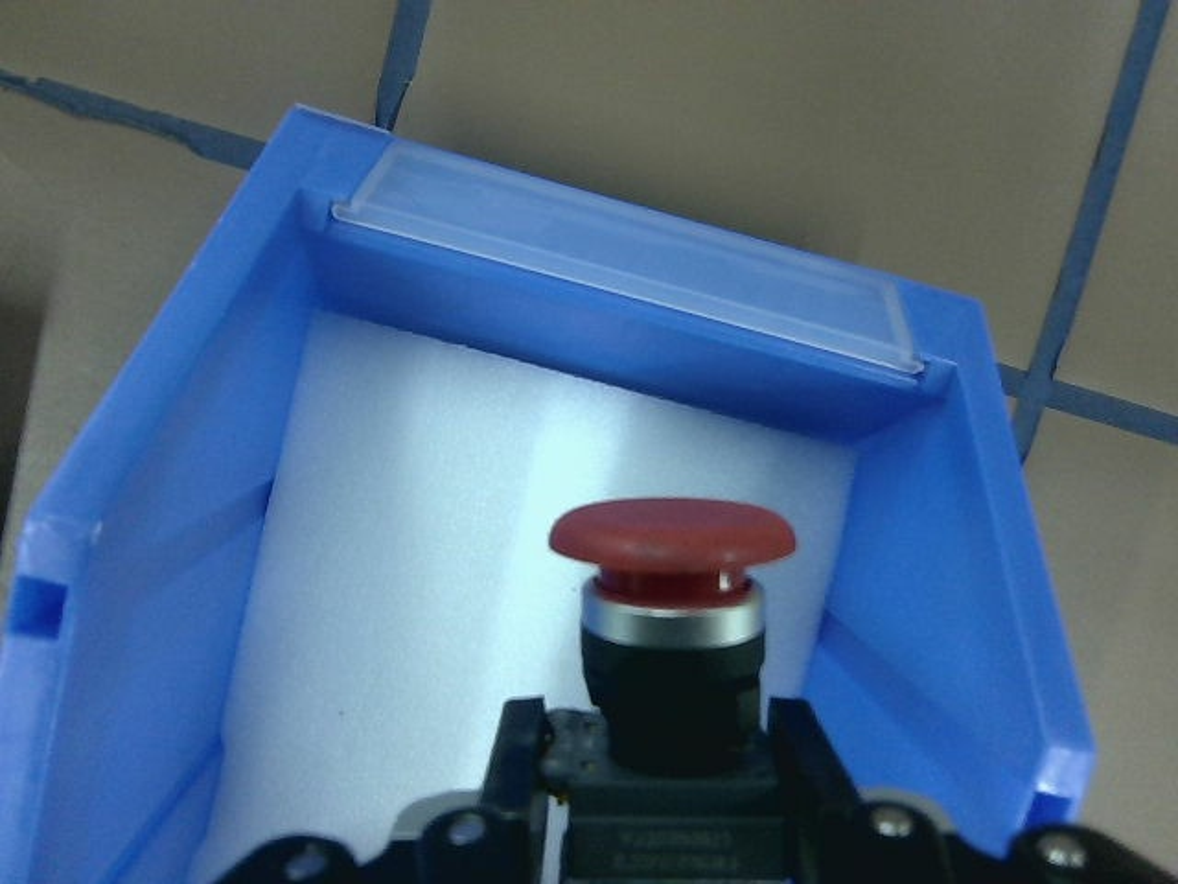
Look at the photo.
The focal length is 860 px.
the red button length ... 3.8 cm.
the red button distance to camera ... 13.7 cm.
